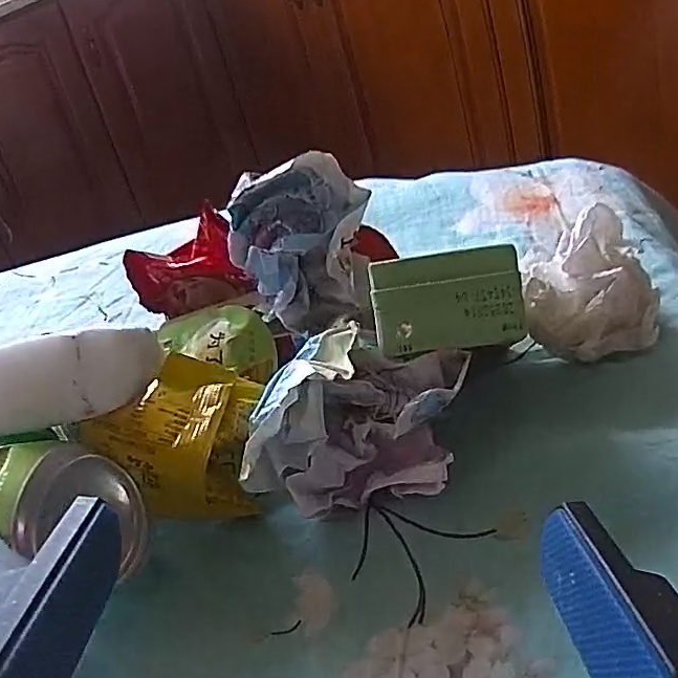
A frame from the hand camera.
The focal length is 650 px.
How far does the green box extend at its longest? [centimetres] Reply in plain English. About 4.4 cm, I think.
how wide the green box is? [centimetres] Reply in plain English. The green box: about 2.8 cm.
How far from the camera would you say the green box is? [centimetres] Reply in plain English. Estimated at 18.3 cm.
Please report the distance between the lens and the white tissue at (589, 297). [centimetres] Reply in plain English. Estimated at 22.4 cm.
